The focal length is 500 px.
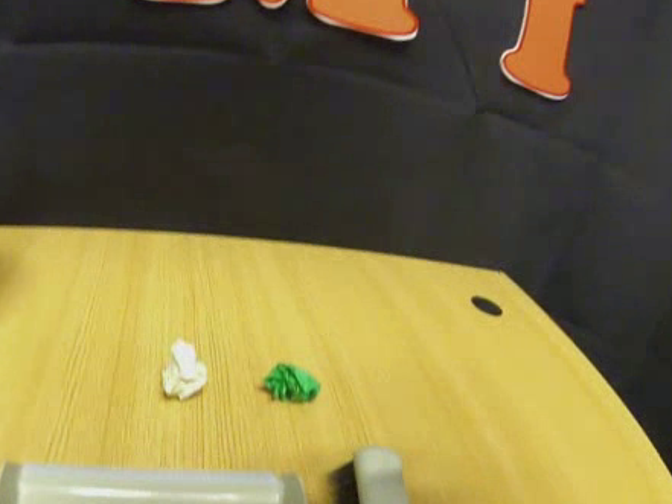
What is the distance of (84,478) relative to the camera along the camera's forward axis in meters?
0.226

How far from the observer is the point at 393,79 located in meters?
0.608

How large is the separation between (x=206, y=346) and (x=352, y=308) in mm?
202

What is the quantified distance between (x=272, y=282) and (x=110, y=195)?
0.236 m

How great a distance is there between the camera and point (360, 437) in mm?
369

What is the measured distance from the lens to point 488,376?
514 millimetres

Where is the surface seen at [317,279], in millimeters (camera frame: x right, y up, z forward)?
(-24, -39, 626)

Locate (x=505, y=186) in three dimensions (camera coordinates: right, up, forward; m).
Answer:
(0.281, 0.127, 0.752)

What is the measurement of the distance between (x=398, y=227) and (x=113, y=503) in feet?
1.928

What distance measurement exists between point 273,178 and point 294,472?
43.7 cm

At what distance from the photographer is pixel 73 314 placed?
41.8 centimetres

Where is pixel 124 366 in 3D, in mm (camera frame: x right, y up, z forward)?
(-176, -109, 370)

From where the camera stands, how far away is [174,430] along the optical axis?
320 mm

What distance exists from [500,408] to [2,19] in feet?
2.313

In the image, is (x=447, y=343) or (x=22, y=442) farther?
(x=447, y=343)

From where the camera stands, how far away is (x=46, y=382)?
1.048ft

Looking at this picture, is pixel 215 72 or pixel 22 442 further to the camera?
pixel 215 72

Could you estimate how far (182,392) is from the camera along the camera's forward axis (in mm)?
352

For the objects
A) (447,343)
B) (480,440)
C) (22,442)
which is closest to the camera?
(22,442)

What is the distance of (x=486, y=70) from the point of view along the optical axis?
641mm

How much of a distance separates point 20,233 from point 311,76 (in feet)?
1.452

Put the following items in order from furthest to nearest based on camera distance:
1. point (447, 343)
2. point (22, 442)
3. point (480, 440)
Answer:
point (447, 343) → point (480, 440) → point (22, 442)
